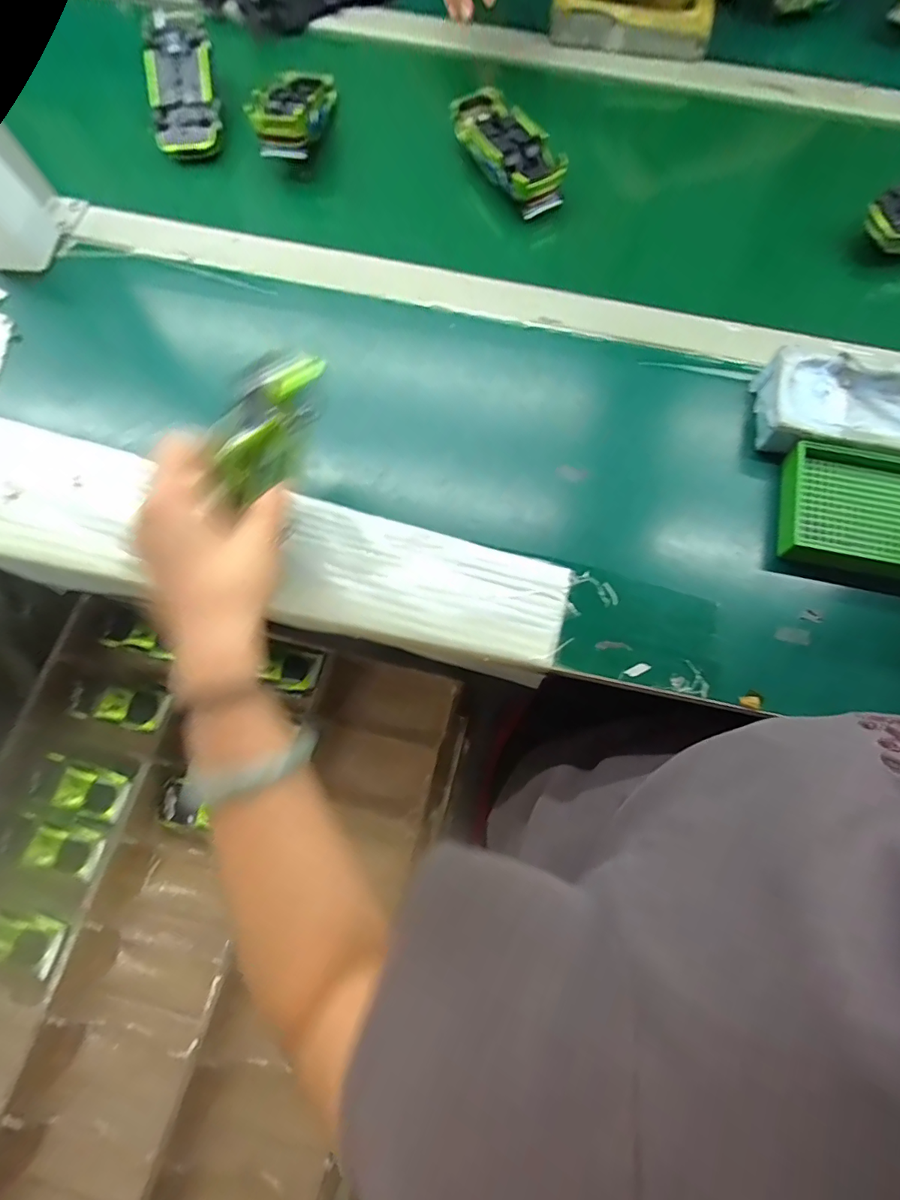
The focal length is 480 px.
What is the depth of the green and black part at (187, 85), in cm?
47.4
